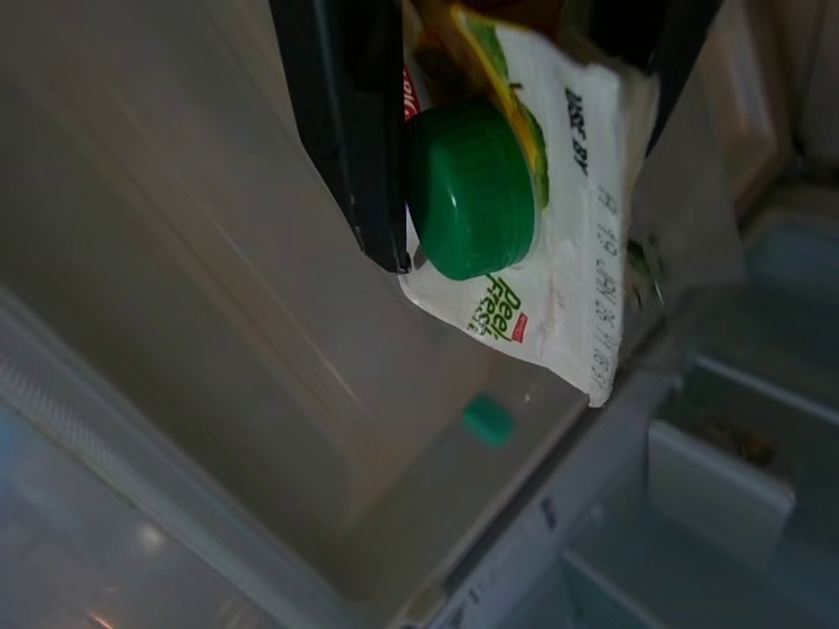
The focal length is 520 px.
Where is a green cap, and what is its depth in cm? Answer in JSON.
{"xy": [467, 176], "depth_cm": 7.4}
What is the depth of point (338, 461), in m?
0.342
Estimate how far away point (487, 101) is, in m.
0.077
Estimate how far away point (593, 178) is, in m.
0.064
